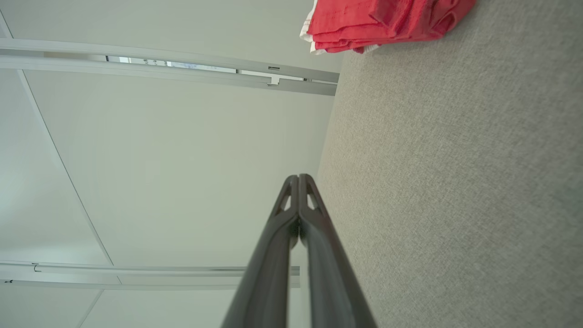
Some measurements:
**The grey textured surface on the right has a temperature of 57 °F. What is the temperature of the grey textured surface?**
57 °F

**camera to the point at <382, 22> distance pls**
157 millimeters

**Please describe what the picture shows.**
The picture shows a dark gripper with its tips together over a grey, carpet-like surface, with folded red fabric near the top and pale panels to the left.

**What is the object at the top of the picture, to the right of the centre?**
A folded red cloth item

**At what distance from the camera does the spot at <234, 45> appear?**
660 millimeters

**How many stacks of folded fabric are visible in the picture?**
One

